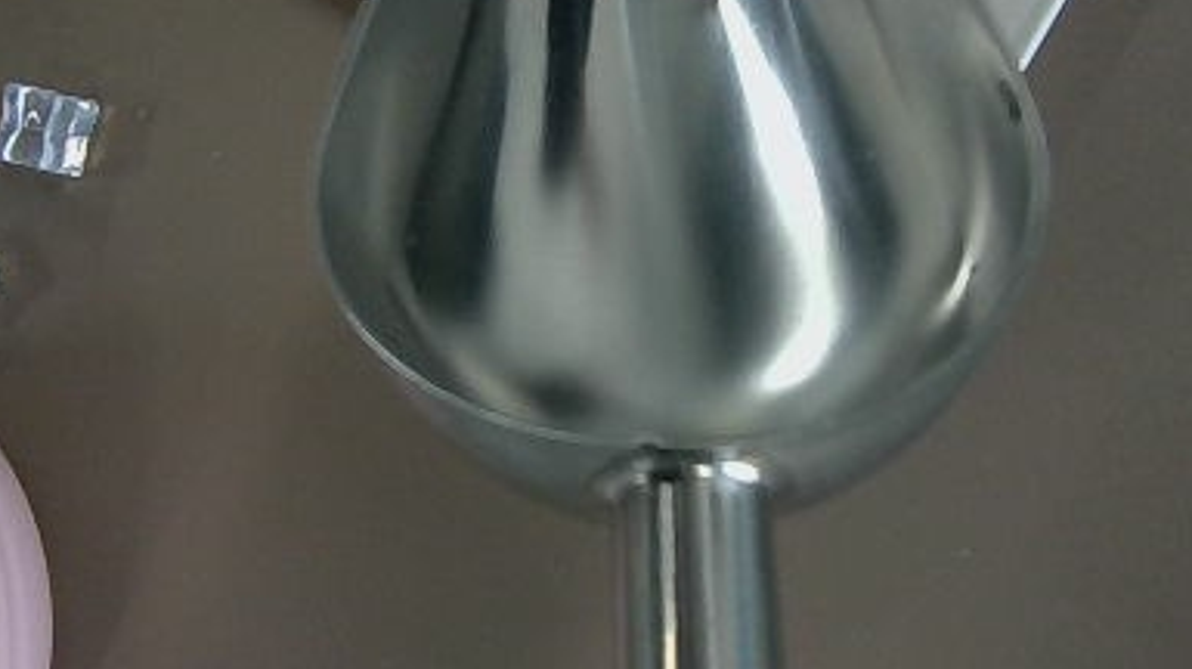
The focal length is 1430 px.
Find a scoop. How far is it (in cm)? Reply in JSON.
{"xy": [685, 156], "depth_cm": 15.0}
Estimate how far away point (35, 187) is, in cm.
44.5
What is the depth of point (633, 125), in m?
0.152
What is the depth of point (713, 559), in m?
0.137
